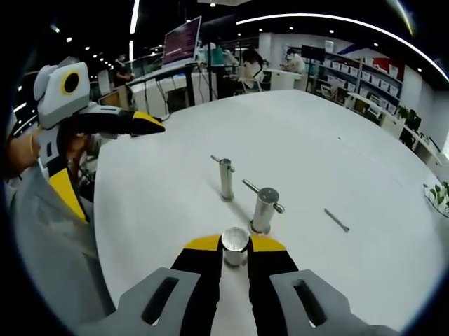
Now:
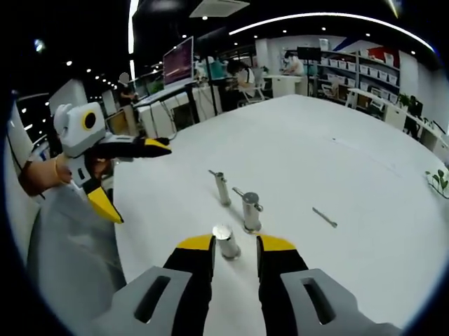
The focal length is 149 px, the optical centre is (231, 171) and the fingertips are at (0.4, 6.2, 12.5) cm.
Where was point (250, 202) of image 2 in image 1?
[268, 201]
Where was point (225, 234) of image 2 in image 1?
[239, 243]
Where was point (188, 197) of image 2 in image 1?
[182, 186]
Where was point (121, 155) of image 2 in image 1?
[104, 130]
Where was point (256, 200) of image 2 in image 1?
[275, 198]
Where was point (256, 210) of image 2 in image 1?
[274, 210]
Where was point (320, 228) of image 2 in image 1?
[332, 232]
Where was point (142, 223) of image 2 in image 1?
[126, 213]
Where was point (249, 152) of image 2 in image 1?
[253, 140]
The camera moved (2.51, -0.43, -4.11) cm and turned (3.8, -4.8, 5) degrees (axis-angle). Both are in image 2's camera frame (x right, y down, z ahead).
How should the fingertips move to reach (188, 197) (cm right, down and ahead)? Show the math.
In image 1: (182, 186)
Lens distortion: small
Without the rotation = (182, 186) rotated by (-3.8, 4.8, -5) degrees = (197, 199)
Shift in x = 197 - 188 = 9 px, too small to triangulate
Estimated depth ≈ 26.7 cm
Right of the camera ≈ -8.1 cm
Down from the camera ≈ 5.0 cm
Offset = (right, down, depth) - fingertips = (-8.1, 5.0, 26.7) - (0.4, 6.2, 12.5) = (-8.5, -1.2, 14.2) cm
Between the fingers? no
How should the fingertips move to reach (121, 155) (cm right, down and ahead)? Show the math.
In image 1: (104, 130)
Lens distortion: too large to triangulate
Estimated depth ≈ 19.1 cm
Right of the camera ≈ -17.7 cm
Down from the camera ≈ -2.5 cm
Offset = (right, down, depth) - fingertips = (-17.7, -2.5, 19.1) - (0.4, 6.2, 12.5) = (-18.1, -8.7, 6.6) cm
Between the fingers? no
